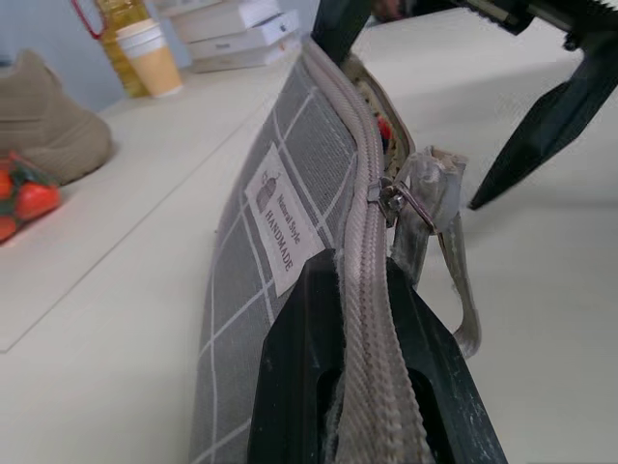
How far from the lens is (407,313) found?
0.067 m

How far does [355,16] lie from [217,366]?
0.468 feet

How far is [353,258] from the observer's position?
0.075 meters

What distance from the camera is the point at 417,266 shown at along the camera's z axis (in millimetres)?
86

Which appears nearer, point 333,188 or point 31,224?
point 333,188

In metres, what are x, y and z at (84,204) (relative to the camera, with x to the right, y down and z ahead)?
(-0.209, -0.028, 0.351)

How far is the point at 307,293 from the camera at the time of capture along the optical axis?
75 mm

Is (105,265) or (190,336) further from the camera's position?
(105,265)

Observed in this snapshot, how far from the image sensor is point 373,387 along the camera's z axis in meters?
0.058

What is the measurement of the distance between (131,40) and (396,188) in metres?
0.616

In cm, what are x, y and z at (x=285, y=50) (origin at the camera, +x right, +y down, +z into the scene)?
(-3.7, -29.2, 60.2)

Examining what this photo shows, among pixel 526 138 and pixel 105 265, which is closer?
pixel 526 138

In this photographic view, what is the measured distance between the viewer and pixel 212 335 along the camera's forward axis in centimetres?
15.8

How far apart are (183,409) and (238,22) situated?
554 millimetres

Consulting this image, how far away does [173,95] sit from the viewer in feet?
1.985

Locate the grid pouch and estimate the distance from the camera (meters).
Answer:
(289,222), 0.129 meters

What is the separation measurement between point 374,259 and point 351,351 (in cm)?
1.9

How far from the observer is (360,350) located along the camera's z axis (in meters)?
0.062
